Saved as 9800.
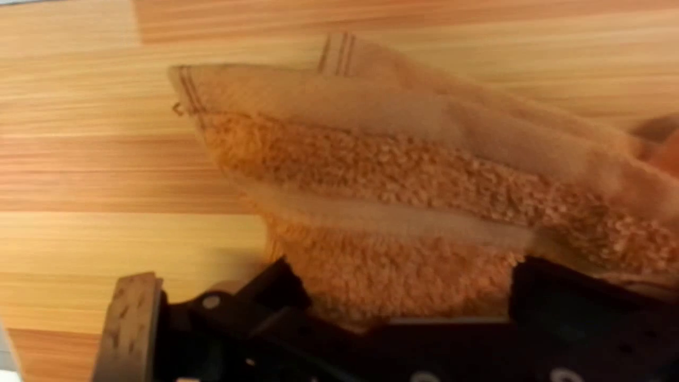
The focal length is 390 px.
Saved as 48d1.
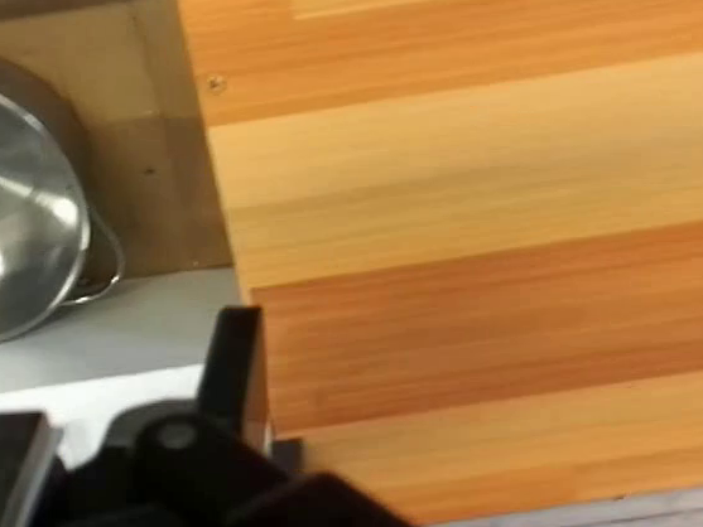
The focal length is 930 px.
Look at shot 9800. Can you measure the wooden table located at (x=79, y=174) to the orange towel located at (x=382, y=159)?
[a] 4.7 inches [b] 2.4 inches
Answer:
a
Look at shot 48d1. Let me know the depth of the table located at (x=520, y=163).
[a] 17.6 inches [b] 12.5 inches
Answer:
b
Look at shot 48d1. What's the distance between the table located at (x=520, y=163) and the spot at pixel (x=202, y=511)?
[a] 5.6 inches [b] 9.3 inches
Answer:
b
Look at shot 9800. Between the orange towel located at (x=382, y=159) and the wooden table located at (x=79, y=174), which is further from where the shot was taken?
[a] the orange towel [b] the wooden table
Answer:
b
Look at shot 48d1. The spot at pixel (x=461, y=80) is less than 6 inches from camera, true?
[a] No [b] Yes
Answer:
a
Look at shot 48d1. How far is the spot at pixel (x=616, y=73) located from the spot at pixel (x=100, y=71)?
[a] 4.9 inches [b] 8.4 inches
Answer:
b
